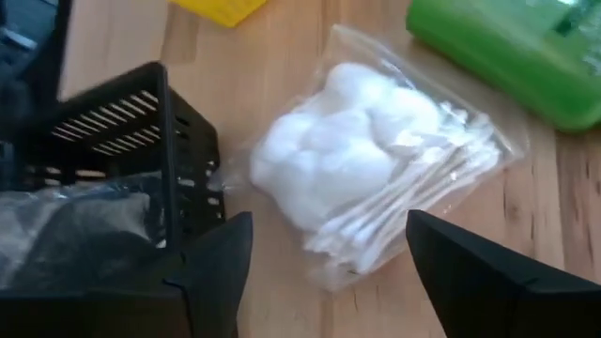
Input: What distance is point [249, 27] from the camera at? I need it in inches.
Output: approximately 6.9 inches
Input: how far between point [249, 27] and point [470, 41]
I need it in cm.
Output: approximately 11.8 centimeters
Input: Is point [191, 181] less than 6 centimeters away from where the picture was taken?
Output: no
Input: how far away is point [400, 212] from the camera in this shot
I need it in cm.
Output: approximately 10.7 centimeters
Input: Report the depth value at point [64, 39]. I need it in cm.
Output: approximately 24.1 centimeters
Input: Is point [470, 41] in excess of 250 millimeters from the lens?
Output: no
